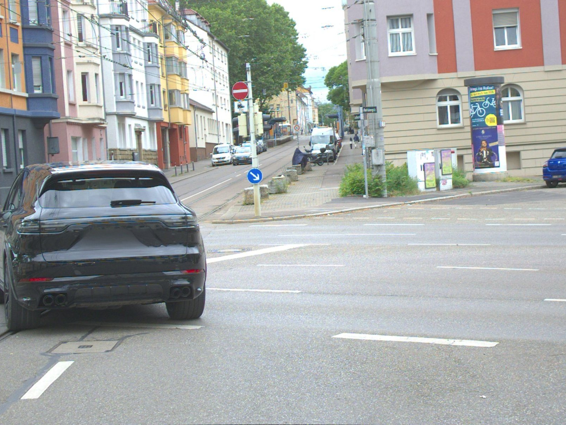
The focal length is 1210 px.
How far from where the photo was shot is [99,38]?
70005 millimetres

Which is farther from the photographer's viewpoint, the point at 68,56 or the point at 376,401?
the point at 68,56

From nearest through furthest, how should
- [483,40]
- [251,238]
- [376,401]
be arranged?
[376,401] < [251,238] < [483,40]

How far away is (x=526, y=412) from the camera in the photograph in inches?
315

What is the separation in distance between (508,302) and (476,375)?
174 inches

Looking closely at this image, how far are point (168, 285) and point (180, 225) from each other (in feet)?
1.83

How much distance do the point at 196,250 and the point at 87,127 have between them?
191ft

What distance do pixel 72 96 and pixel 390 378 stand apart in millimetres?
58901

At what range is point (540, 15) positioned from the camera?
5324 centimetres

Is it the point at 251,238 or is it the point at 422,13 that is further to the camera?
the point at 422,13

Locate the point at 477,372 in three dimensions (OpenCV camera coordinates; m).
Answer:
(1.50, 1.23, 9.37)

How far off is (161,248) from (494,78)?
3986cm

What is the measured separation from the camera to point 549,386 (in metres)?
8.74

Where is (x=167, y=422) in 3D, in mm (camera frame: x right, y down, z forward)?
(-735, 1328, 7723)

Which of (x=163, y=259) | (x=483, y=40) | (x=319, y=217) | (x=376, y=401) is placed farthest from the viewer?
(x=483, y=40)

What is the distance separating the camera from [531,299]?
1370 cm

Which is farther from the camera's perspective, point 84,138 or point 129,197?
point 84,138

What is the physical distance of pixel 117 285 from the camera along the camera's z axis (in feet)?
36.4

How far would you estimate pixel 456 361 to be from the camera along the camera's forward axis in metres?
9.70

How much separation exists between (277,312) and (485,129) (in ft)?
124

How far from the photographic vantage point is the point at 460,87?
54068 mm

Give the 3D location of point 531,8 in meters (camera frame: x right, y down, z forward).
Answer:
(10.91, -8.89, 53.29)

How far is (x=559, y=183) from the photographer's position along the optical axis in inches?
1715
